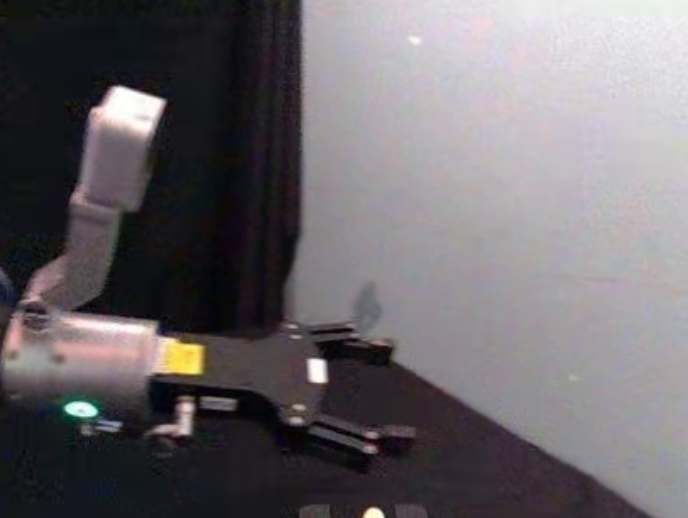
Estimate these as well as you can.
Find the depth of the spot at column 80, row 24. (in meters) Somewhere near 0.873 m.
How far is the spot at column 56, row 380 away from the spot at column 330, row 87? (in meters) About 0.668 m apart.
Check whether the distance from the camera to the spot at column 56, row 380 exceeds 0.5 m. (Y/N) N
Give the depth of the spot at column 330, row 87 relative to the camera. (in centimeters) About 92.3 cm.
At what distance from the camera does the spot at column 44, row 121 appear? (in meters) It's roughly 0.874 m from the lens.
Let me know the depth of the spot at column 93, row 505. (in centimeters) Estimated at 46.2 cm.
